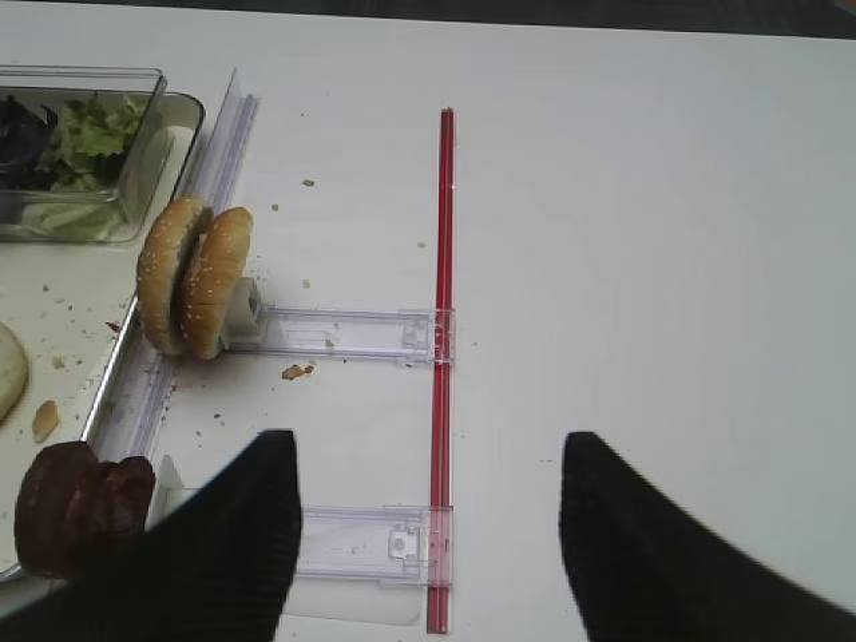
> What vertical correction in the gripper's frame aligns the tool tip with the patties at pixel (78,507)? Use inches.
4.2in down
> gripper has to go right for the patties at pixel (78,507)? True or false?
False
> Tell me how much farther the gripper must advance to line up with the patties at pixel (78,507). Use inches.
5.0in
